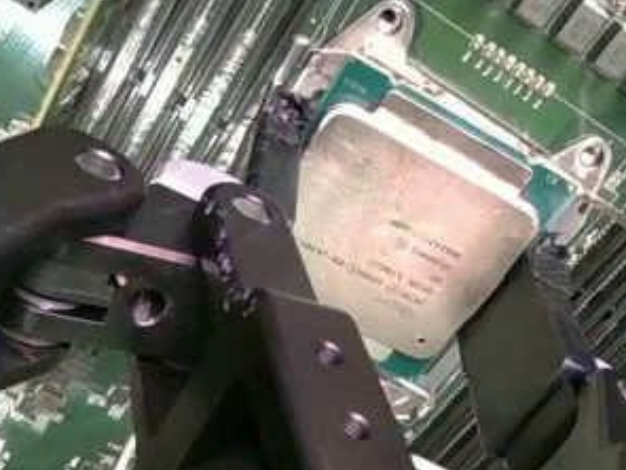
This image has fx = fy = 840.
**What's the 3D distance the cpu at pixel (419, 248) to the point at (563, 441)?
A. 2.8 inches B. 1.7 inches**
B.

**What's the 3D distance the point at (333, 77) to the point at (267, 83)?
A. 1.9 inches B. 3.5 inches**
A.

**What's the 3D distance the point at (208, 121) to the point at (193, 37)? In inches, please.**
0.8 inches.

